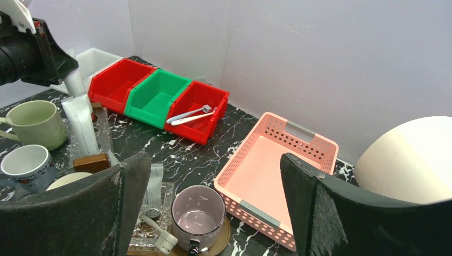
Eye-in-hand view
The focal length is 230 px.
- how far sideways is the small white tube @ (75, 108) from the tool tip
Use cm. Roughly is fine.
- Left: 26 centimetres.
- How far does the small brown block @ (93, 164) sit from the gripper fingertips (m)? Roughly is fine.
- 0.39 metres.
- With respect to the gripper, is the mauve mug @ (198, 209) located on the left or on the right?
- Left.
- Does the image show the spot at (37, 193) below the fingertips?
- Yes.
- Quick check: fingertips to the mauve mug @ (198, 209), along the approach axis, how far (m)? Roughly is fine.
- 0.08 metres.
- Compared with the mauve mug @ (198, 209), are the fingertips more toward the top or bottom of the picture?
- Top.
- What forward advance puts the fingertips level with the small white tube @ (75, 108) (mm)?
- 218 millimetres.
